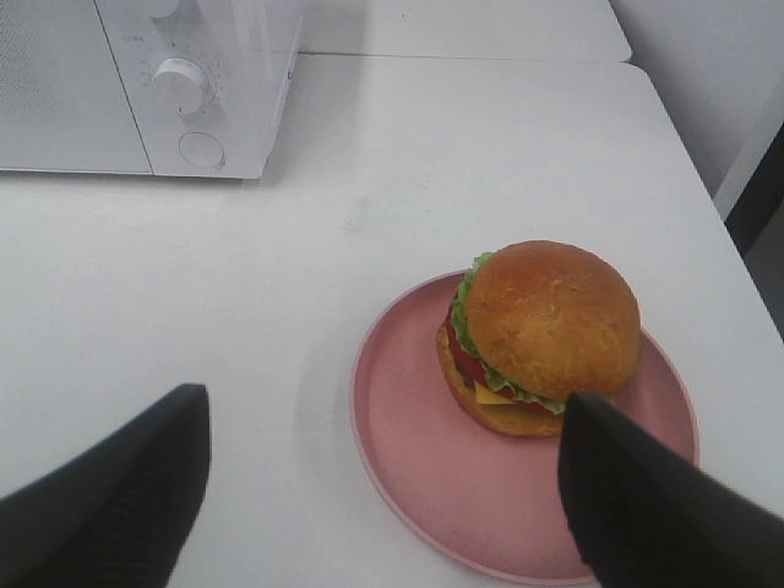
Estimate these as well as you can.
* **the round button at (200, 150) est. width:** 3.4 centimeters.
